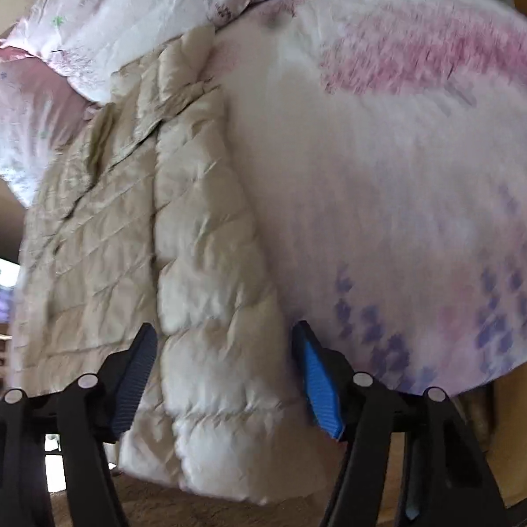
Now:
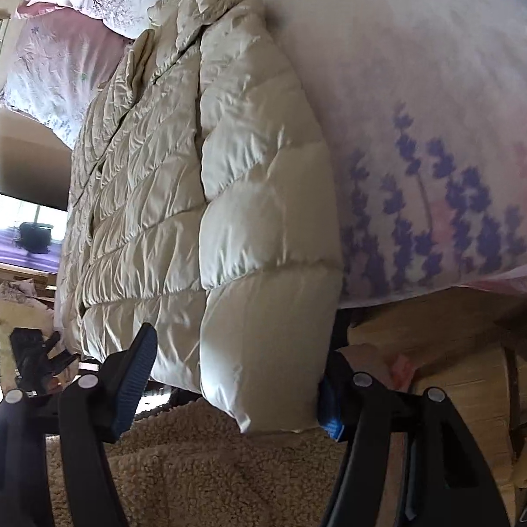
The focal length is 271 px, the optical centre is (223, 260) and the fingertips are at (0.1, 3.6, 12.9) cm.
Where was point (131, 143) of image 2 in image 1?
[87, 238]
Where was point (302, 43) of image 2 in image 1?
[259, 168]
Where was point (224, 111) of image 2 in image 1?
[182, 250]
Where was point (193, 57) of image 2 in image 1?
[150, 153]
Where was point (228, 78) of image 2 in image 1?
[186, 209]
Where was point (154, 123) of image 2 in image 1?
[110, 228]
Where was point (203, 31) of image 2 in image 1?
[161, 125]
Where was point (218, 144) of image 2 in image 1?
[178, 290]
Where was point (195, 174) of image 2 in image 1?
[153, 304]
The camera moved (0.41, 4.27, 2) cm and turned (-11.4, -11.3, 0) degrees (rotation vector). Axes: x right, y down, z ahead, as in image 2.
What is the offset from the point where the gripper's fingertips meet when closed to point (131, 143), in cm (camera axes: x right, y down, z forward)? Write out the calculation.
Match in image 1: (87, 238)
Lens distortion: too large to triangulate
Depth by eye ≈ 21.2 cm
Right of the camera ≈ -8.0 cm
Down from the camera ≈ -10.3 cm
Offset = (right, down, depth) − fingertips = (-8.0, -10.3, 21.2) − (0.1, 3.6, 12.9) = (-8.1, -13.9, 8.3) cm
Would closing now pinch that exact spot? no
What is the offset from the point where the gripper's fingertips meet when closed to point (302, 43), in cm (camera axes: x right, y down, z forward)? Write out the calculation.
Match in image 1: (259, 168)
Lens distortion: too large to triangulate
Depth by eye ≈ 12.0 cm
Right of the camera ≈ 4.8 cm
Down from the camera ≈ -13.2 cm
Offset = (right, down, depth) − fingertips = (4.8, -13.2, 12.0) − (0.1, 3.6, 12.9) = (4.7, -16.8, -0.9) cm
Would closing now pinch that exact spot? no
